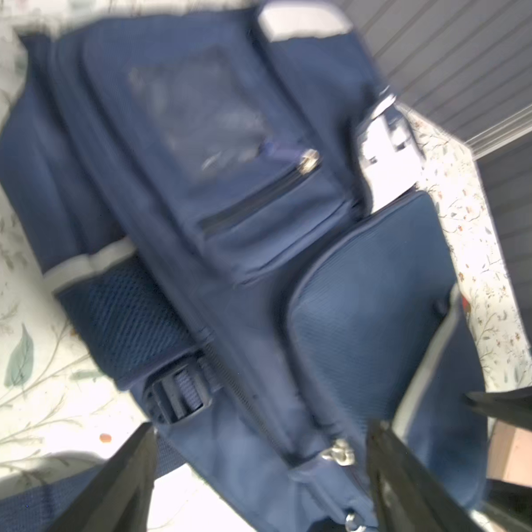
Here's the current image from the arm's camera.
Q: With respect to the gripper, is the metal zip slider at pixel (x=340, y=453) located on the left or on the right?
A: right
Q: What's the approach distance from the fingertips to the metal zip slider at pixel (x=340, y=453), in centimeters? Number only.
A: 3.5
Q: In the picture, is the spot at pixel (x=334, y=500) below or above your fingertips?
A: below
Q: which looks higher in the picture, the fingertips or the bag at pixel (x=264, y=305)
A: the bag at pixel (x=264, y=305)
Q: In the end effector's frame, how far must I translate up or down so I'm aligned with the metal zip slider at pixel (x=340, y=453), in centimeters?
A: 6.2 down
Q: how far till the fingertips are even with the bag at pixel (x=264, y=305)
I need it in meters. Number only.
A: 0.078
